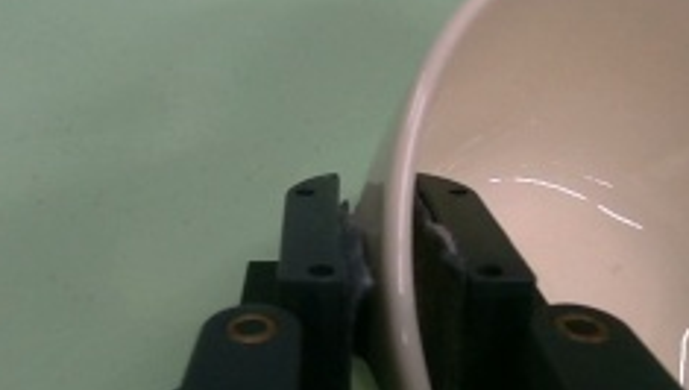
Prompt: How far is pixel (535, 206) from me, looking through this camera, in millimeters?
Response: 147 mm

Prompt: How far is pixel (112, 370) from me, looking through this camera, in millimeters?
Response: 118 mm

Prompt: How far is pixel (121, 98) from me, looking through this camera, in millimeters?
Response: 133 mm

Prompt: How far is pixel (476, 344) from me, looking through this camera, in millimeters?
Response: 72 mm

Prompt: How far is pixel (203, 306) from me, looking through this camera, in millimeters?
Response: 127 mm

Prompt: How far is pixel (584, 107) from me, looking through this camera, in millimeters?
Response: 137 mm

